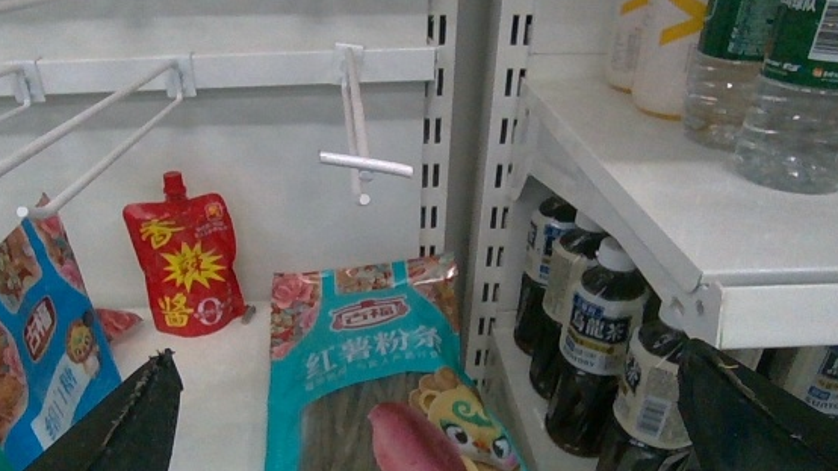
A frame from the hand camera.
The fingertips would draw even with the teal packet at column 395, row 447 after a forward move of 22.7 cm.
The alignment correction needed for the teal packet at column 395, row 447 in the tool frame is 1.1 cm to the right and 28.0 cm down.
